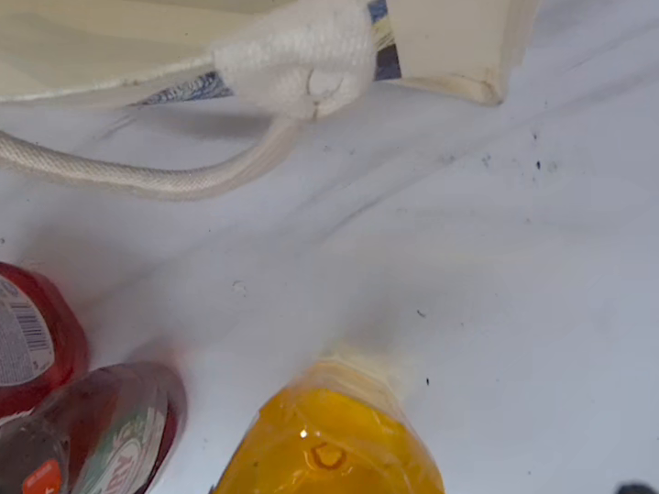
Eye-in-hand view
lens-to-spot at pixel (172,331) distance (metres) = 0.386
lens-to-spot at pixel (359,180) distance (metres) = 0.394
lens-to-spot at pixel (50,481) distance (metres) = 0.224
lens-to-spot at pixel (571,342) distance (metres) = 0.379
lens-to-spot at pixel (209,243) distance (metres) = 0.393
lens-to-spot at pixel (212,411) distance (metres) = 0.380
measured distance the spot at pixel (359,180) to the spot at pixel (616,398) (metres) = 0.192
